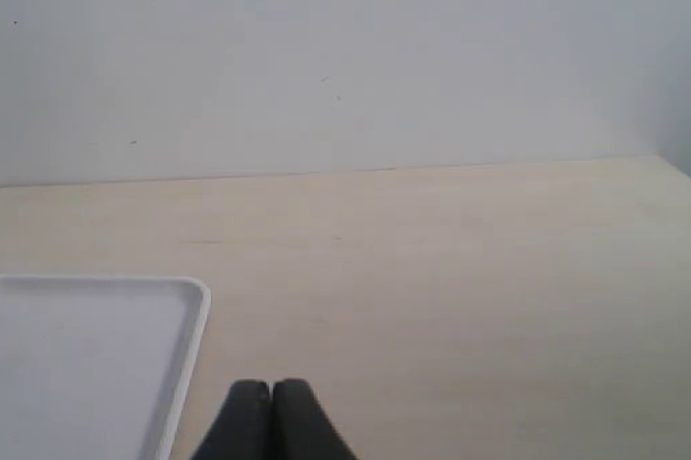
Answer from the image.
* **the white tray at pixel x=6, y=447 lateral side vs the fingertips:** left
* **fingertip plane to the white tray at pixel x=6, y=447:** 21.6 centimeters
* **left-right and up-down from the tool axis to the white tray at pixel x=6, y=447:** left: 14.5 centimeters, down: 16.5 centimeters
